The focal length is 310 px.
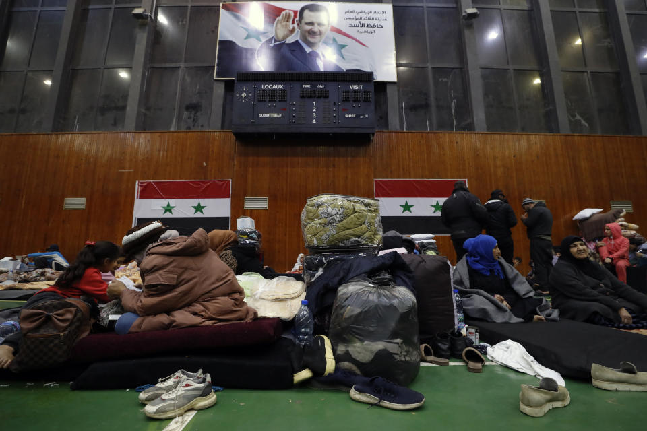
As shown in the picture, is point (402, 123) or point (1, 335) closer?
point (1, 335)

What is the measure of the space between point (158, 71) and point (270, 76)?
3867 mm

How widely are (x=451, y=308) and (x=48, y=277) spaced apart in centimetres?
577

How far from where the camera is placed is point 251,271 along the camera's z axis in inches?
151

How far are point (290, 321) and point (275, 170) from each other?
464 centimetres

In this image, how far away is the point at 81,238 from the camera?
6312mm

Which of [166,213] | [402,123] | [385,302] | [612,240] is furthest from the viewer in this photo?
[402,123]

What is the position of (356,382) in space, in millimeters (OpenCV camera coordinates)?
(181, 908, 1701)

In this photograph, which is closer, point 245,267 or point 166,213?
point 245,267

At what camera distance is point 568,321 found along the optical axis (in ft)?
9.53

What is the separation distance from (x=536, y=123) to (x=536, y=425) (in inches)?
336

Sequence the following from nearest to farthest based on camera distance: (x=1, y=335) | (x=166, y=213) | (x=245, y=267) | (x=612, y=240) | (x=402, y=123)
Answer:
(x=1, y=335)
(x=245, y=267)
(x=612, y=240)
(x=166, y=213)
(x=402, y=123)

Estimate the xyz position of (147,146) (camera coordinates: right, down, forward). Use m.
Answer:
(-3.75, -1.47, 6.68)

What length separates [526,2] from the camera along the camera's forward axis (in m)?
8.66

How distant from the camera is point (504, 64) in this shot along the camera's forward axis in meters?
8.22

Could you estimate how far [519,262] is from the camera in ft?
19.8

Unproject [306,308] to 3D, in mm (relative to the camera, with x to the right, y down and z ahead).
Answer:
(-118, 667, 2242)

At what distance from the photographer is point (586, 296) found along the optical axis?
304cm

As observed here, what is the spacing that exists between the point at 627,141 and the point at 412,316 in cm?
832

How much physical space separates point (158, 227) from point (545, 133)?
7924 mm

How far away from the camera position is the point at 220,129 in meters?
7.39

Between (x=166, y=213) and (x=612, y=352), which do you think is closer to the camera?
(x=612, y=352)

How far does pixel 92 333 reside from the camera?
2143 millimetres
